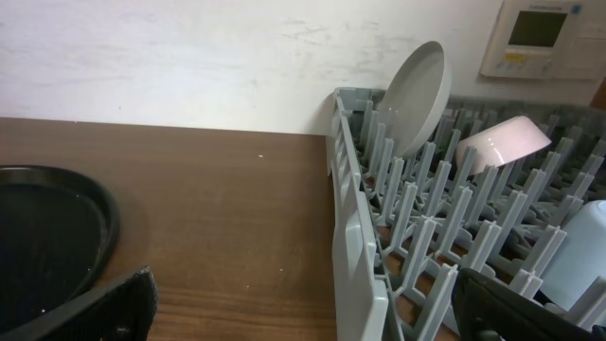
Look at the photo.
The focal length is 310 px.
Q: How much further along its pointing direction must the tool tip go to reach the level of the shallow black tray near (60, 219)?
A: About 227 millimeters.
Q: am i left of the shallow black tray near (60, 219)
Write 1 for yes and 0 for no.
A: 0
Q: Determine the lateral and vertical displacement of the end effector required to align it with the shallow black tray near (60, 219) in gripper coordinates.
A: Left by 284 millimeters, down by 131 millimeters.
